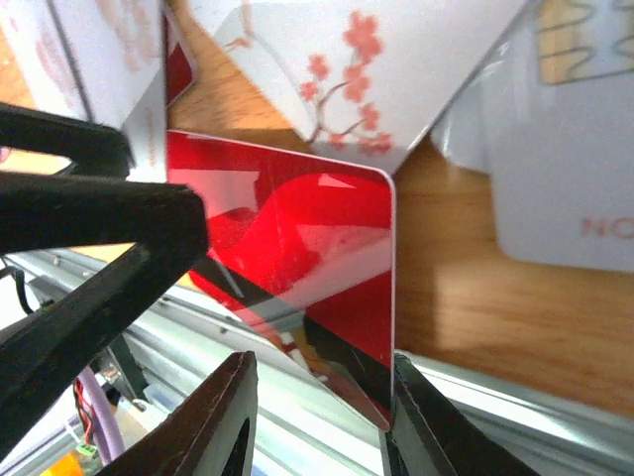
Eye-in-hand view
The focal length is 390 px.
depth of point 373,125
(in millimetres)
~61 millimetres
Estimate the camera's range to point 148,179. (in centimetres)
~12.3 centimetres
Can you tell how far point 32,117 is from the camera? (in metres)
~0.103 metres
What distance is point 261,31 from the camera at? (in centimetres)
~6.8 centimetres
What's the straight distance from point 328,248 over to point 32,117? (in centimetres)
~8.9 centimetres
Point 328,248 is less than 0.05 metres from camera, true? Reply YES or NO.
NO
